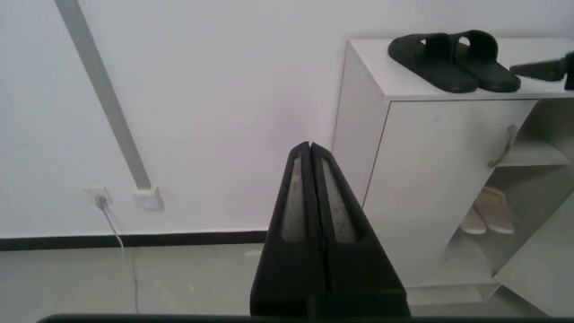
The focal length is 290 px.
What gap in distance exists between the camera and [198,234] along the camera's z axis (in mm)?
1114

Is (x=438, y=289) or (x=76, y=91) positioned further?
(x=438, y=289)

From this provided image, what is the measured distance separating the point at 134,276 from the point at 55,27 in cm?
84.2

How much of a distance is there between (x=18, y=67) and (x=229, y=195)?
65.4cm

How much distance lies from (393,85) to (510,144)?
10.79 inches

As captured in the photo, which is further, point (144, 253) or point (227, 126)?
point (144, 253)

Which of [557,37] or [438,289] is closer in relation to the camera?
[557,37]

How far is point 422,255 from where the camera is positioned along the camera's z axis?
0.831 meters

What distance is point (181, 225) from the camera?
3.582 feet

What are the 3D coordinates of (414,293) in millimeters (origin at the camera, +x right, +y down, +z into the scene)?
(488, 481, 1063)

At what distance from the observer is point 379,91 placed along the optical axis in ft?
1.642

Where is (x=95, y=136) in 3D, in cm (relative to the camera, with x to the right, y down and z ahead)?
(-54.8, -8.1, 83.3)

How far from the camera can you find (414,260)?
0.847m

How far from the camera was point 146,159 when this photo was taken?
0.894 meters

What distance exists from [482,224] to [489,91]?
20.17 inches

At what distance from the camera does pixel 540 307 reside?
2.912 feet

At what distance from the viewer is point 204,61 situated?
28.70 inches
